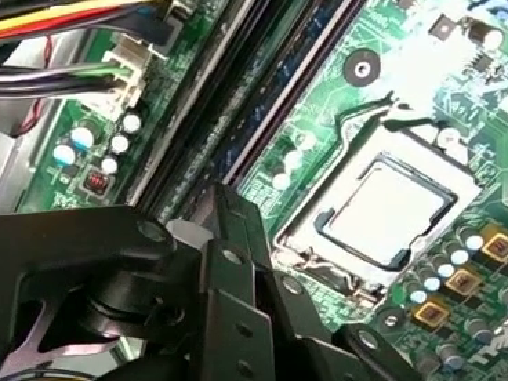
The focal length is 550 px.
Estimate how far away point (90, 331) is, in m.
0.113
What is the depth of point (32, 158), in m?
0.211
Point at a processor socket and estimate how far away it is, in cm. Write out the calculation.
Pixel: (396, 191)
Opposite edges: (315, 276), (435, 140)
Size in the image = √((435 − 315)² + (276 − 140)²) = 181 px
True size ≈ 6.6 cm
Depth = focal length × true size ÷ size in the image = 550 × 6.6 ÷ 181 = 20.1 cm
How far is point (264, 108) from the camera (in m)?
0.179
